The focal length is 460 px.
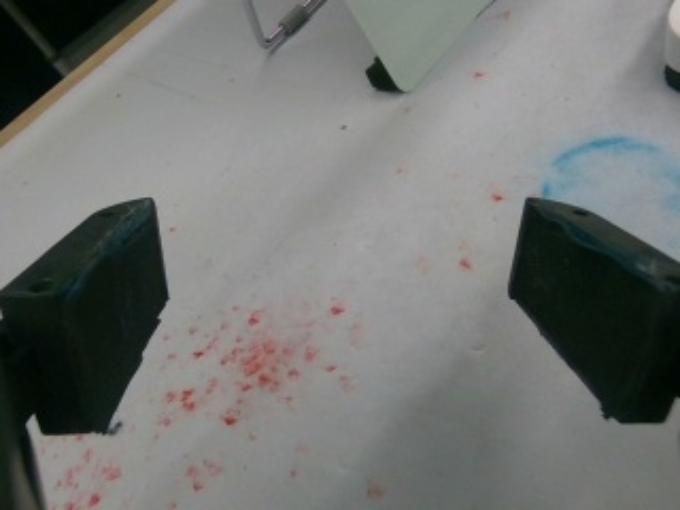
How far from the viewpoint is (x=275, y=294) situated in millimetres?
169

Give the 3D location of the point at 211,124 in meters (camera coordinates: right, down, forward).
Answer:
(-0.072, -0.073, 0.254)

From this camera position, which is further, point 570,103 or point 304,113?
point 304,113

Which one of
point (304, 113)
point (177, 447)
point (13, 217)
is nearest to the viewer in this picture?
point (177, 447)

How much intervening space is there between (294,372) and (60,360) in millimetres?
91

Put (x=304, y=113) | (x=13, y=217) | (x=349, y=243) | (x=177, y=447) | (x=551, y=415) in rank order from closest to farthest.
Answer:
(x=551, y=415), (x=177, y=447), (x=349, y=243), (x=304, y=113), (x=13, y=217)

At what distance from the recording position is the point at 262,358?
0.156 meters

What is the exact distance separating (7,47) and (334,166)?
1.594 metres

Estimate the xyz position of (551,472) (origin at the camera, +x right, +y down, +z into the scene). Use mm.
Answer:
(50, 52, 112)

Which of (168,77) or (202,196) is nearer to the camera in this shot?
(202,196)

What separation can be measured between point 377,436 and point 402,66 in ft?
0.507

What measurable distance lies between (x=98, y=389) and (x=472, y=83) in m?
0.187

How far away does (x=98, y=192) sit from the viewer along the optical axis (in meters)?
0.252

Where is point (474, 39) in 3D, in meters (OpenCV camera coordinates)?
(0.063, -0.101, 0.218)

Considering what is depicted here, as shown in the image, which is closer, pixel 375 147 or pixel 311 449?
pixel 311 449

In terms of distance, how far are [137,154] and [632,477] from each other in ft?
0.868

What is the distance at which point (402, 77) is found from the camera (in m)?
0.206

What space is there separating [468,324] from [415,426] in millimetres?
34

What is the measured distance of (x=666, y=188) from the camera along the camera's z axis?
0.144 meters

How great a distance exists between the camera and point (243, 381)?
153 mm

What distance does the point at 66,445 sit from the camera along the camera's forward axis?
161mm

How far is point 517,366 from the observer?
0.420ft

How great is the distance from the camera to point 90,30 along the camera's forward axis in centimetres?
146.0
